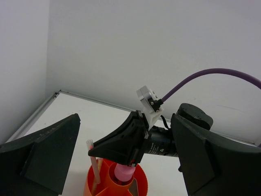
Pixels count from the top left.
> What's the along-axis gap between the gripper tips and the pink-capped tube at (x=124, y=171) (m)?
Approx. 0.018 meters.
